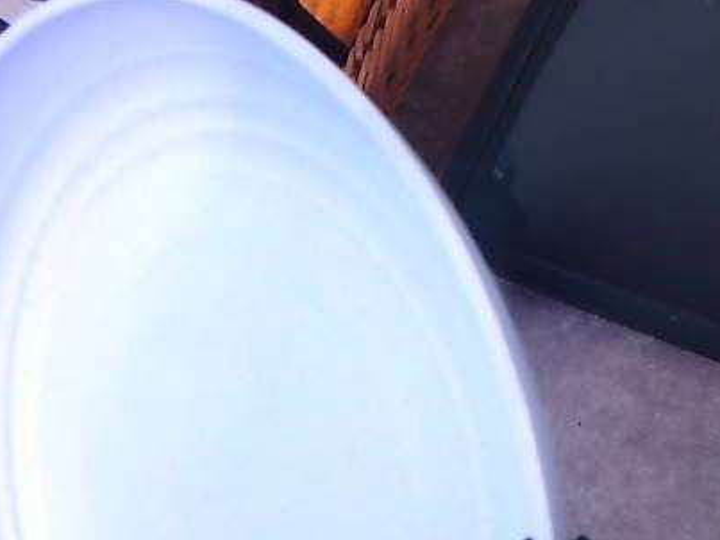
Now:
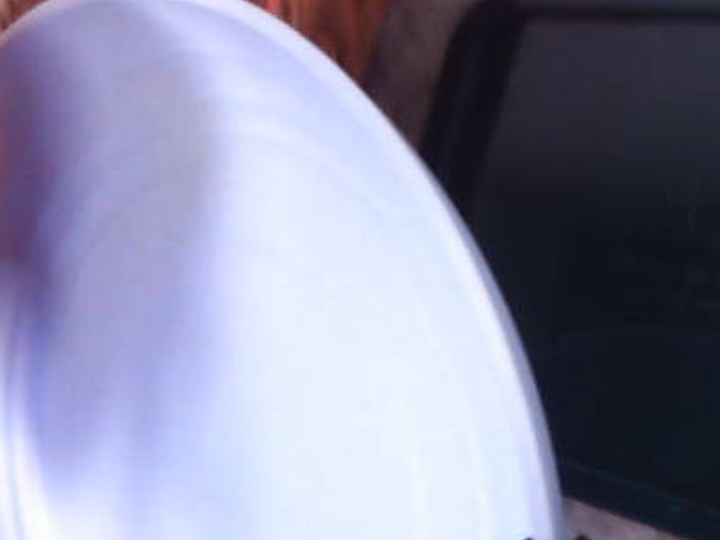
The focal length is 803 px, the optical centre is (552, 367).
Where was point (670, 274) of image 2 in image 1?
[693, 165]
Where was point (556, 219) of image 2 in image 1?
[610, 116]
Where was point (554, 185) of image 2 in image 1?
[612, 92]
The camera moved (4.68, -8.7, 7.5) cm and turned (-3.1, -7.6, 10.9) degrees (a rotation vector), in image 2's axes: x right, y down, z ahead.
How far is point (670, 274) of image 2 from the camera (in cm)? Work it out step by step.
In image 1: (693, 165)
Lens distortion: small
With the camera's turn undone = (693, 165) rotated by (3.1, 7.6, -10.9) degrees = (761, 77)
Shift in y = 77 - 274 = -197 px
Pixels from centre = 77 - 367 = -290 px
Depth = (focal length * move down - pixels from centre * move ahead) / shift = (803 * (-8.7) - (-290) * 7.5) / (-197) = (-6986.1 - (-2175)) / (-197) = -4811.1 / (-197) = 24.4 cm
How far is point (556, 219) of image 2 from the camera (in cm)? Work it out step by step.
In image 1: (610, 116)
Lens distortion: small
With the camera's turn undone = (610, 116) rotated by (3.1, 7.6, -10.9) degrees = (665, 46)
Shift in y = 46 - 219 = -173 px
Pixels from centre = 46 - 367 = -321 px
Depth = (focal length * move down - pixels from centre * move ahead) / shift = (803 * (-8.7) - (-321) * 7.5) / (-173) = (-6986.1 - (-2407.5)) / (-173) = -4578.6 / (-173) = 26.5 cm
